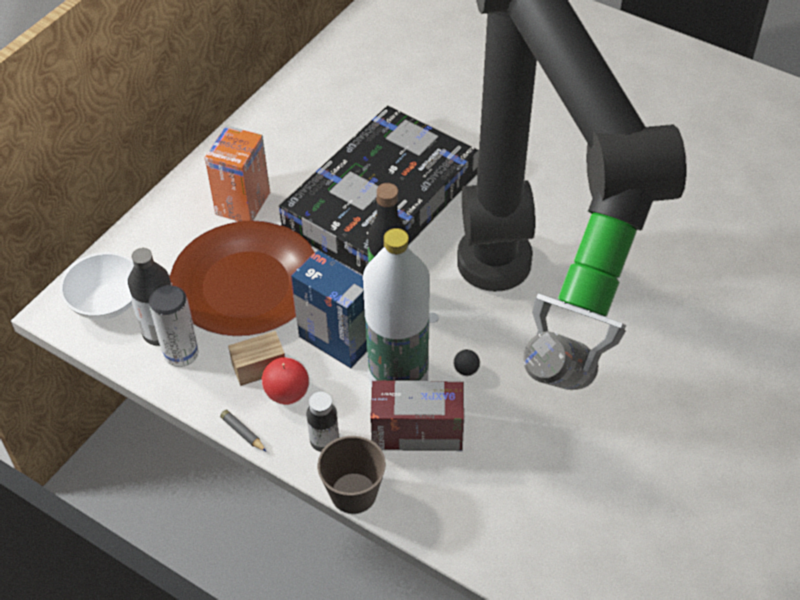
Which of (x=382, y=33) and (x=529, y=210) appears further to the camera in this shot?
(x=382, y=33)

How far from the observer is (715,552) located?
1617 millimetres

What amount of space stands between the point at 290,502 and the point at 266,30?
37.44 inches

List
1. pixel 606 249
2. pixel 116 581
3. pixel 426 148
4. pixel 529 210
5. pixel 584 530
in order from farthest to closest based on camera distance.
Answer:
pixel 426 148, pixel 529 210, pixel 584 530, pixel 606 249, pixel 116 581

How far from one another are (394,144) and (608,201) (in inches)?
25.99

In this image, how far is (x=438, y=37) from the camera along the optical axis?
2287mm

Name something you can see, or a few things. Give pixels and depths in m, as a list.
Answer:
- jar (558, 361): 1.410 m

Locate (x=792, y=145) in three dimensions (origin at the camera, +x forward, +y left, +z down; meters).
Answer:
(2.097, -0.674, -0.265)

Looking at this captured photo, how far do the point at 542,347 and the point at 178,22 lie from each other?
111.2 centimetres

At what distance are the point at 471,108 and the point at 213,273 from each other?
568 mm

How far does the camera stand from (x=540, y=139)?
2112mm

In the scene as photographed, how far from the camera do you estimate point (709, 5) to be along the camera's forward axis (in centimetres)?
290.5

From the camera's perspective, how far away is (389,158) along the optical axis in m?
2.003

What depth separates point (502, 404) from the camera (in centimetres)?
176.8

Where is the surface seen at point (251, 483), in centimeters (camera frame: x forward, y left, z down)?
(247.9, 30.1, 37.2)

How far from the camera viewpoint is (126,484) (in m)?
2.480

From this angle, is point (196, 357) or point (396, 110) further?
point (396, 110)

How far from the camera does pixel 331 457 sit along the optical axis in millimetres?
1653
